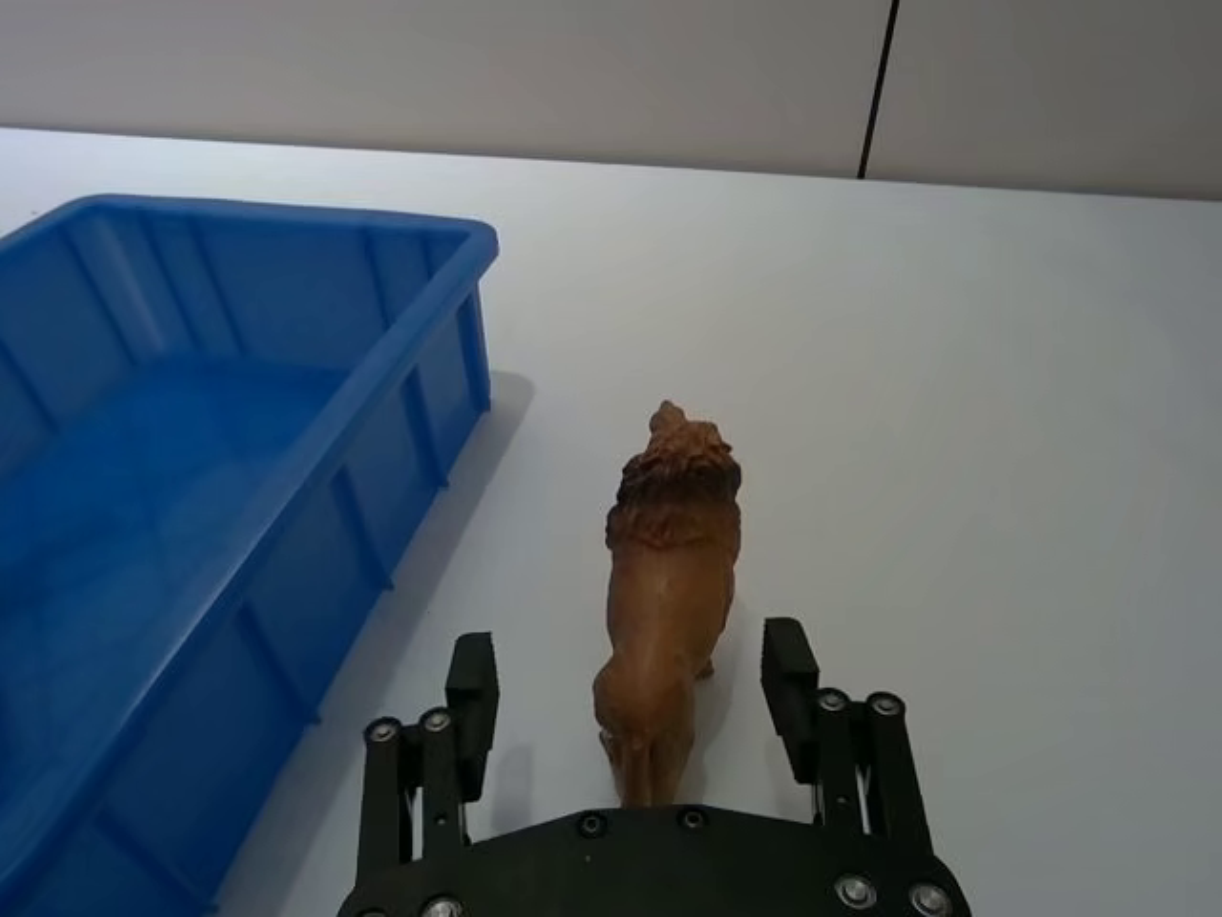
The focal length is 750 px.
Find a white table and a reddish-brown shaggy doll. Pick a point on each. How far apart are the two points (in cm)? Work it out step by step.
White table: at (993, 344), depth ≈ 33.8 cm
Reddish-brown shaggy doll: at (669, 554), depth ≈ 17.6 cm
Difference in the image plane ≈ 17.6 cm
Depth difference = 33.8 - 17.6 = 16.2 cm
Distance = sqrt(difference in the image plane^2 + depth difference^2) = sqrt(17.6^2 + 16.2^2) = 23.9 cm
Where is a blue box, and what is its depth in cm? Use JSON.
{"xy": [174, 497], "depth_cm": 26.8}
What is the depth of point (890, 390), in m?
0.314
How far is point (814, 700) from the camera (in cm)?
15.0
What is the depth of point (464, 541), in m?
0.251
